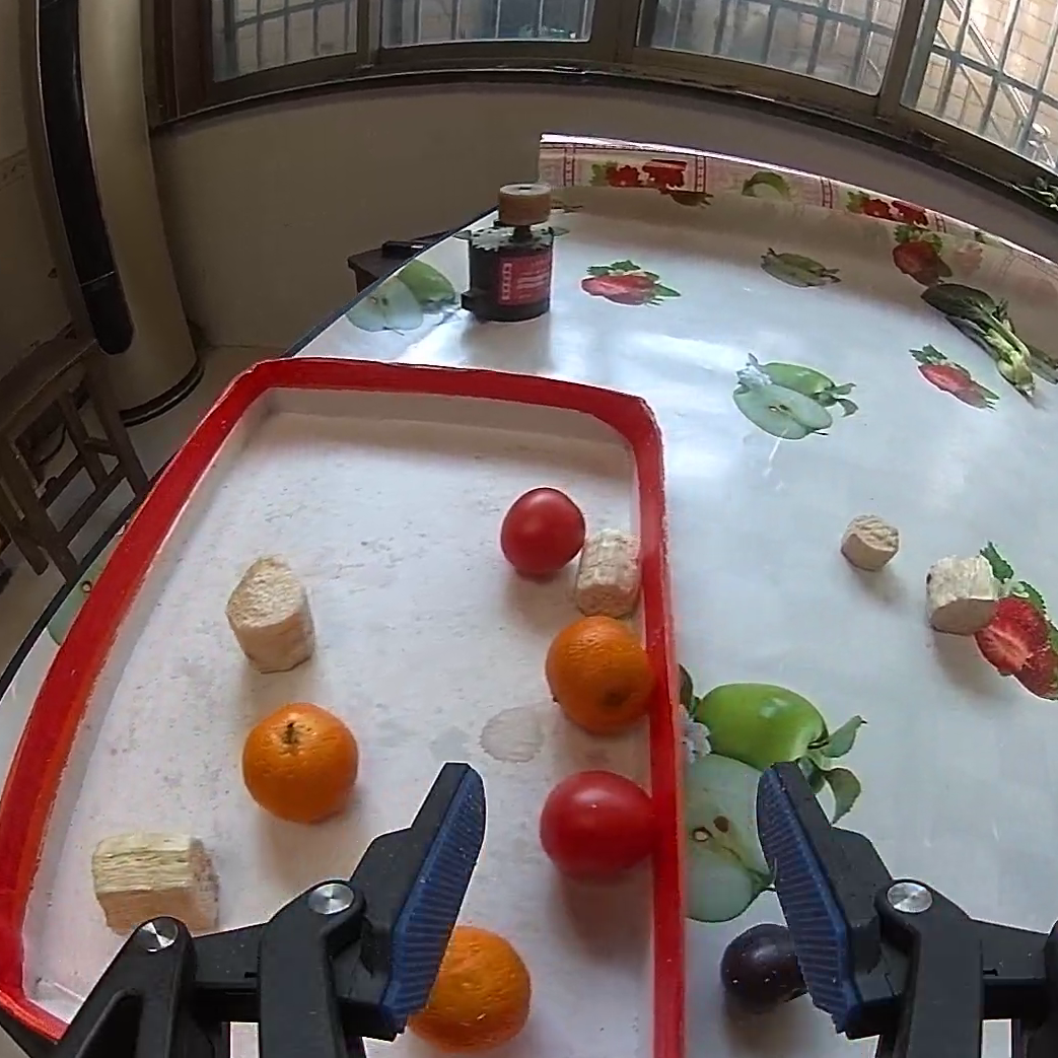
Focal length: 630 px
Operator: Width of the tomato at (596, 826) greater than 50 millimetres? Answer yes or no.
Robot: no
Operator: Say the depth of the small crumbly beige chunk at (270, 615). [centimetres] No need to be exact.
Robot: 18 centimetres.
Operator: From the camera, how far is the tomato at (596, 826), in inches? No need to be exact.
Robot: The tomato at (596, 826) sits about 6 inches away.
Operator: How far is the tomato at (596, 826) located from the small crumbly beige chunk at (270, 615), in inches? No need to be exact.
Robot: They're about 5 inches apart.
